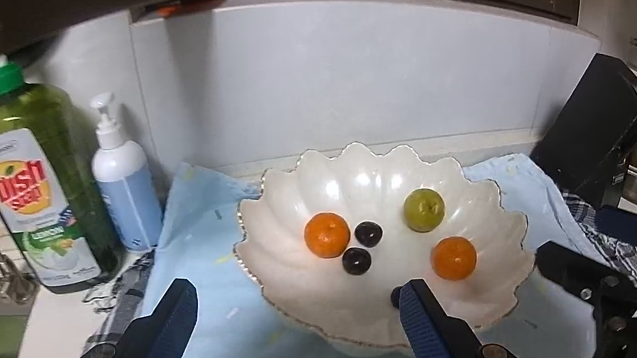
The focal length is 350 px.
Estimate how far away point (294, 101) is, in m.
0.392
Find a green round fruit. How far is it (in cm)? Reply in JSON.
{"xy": [423, 208], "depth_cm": 35.8}
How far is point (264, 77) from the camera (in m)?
0.368
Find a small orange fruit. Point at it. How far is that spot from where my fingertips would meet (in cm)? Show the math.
Where the fingertips would meet: at (297, 284), depth: about 13.1 cm
Small orange fruit: at (325, 231), depth: about 34.2 cm
Ahead = object depth - fingertip depth = 34.2 - 13.1 = 21.1 cm
Right of the fingertips: about 2.7 cm
Down from the fingertips: about 0.3 cm
Total distance = sqrt(ahead^2 + right^2 + down^2) = sqrt(21.1^2 + 2.7^2 + 0.3^2) = 21.3 cm
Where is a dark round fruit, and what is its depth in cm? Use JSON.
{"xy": [357, 259], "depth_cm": 32.5}
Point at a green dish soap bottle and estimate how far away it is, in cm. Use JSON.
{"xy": [36, 169], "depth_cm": 24.3}
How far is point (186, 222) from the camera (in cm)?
39.0
